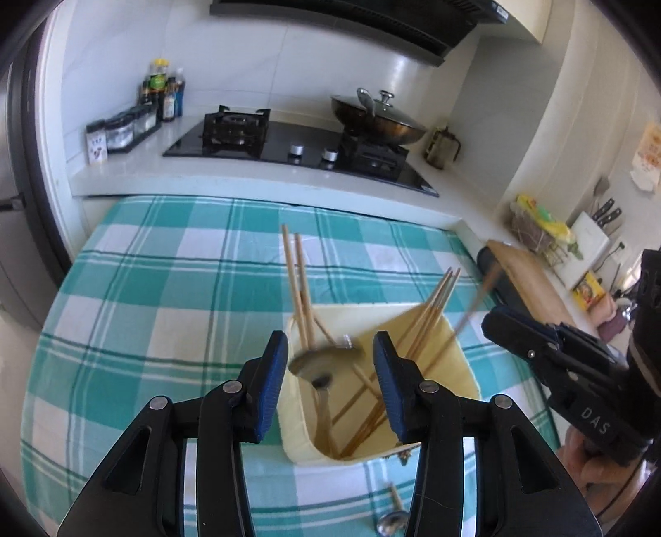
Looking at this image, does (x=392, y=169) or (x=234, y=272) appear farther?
(x=392, y=169)

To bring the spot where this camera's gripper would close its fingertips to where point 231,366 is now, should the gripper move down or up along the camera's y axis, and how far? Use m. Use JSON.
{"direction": "down", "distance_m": 0.073}

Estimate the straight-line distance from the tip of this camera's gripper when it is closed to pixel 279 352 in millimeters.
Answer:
35

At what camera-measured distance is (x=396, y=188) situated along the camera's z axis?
61.5 centimetres

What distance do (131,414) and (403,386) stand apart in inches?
11.25

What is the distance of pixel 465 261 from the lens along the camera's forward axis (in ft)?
1.866

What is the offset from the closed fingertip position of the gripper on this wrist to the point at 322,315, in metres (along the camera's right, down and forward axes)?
(-0.004, 0.000, 0.081)

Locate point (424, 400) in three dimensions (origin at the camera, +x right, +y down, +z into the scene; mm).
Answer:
(31, 40, 70)

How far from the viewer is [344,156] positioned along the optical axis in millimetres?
677

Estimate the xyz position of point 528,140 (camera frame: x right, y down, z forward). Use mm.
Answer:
(648, -431, 548)

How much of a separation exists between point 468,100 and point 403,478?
4.072 feet

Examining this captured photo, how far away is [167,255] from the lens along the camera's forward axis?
0.351 metres

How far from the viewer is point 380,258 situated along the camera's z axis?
485 mm

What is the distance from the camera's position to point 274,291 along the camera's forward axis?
0.362 m

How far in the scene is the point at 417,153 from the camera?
102.4 cm

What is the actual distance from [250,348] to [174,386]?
0.347 ft

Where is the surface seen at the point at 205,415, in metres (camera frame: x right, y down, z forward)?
(-0.036, 0.041, 0.060)

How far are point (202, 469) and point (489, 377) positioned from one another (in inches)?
17.52

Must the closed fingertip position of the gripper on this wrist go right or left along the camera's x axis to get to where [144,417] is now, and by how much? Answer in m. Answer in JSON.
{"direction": "left", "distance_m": 0.056}

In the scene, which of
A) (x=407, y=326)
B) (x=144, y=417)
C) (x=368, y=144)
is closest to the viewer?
(x=144, y=417)

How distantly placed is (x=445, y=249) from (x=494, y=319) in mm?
491

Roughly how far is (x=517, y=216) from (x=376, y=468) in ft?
2.708

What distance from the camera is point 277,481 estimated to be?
7.49 inches

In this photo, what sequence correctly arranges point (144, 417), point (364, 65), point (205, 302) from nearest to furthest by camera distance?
point (144, 417)
point (205, 302)
point (364, 65)

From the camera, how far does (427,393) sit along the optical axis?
0.073 meters

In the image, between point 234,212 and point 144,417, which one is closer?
point 144,417

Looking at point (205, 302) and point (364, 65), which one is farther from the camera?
point (364, 65)
